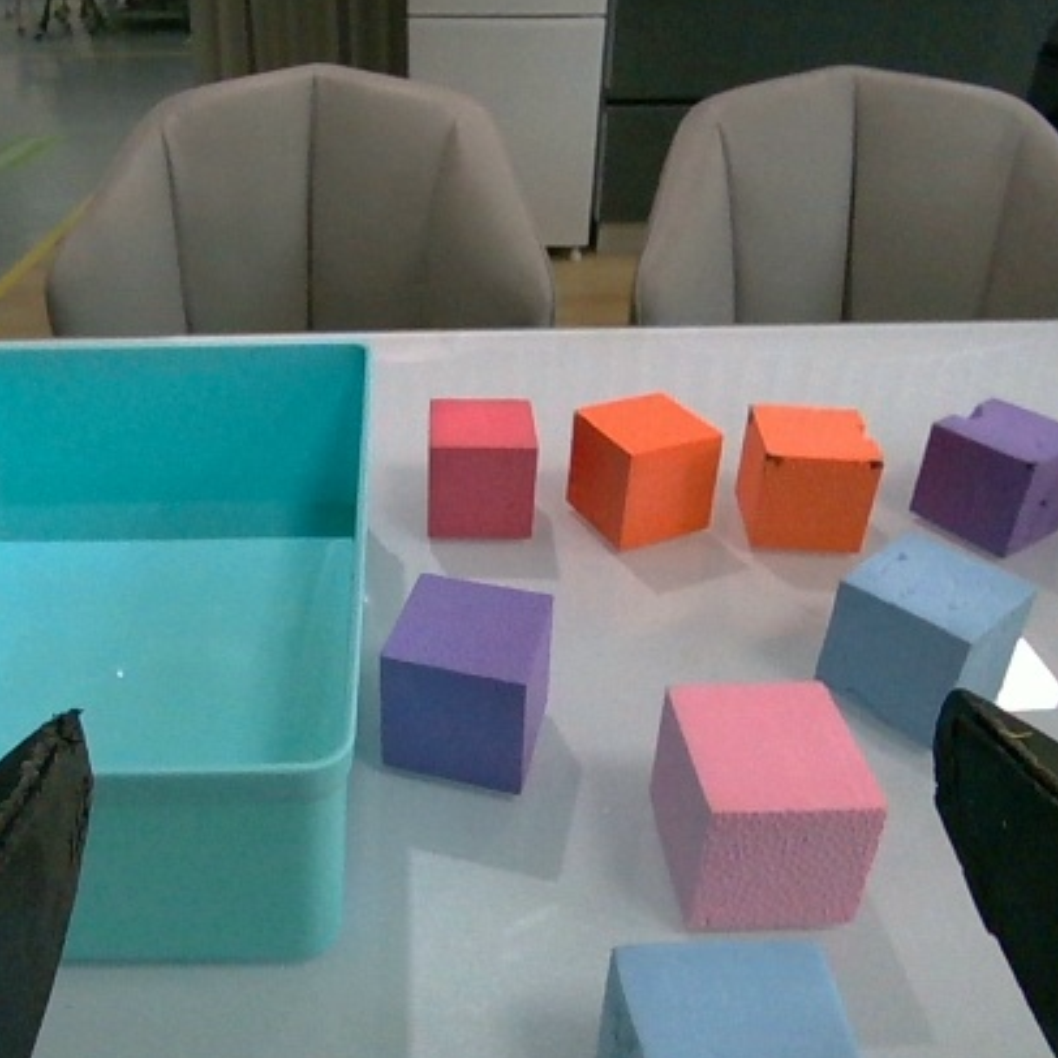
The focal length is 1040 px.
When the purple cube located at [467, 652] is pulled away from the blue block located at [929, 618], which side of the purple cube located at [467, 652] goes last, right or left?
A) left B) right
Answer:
B
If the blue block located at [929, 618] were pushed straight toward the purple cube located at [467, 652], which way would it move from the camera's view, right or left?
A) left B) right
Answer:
A
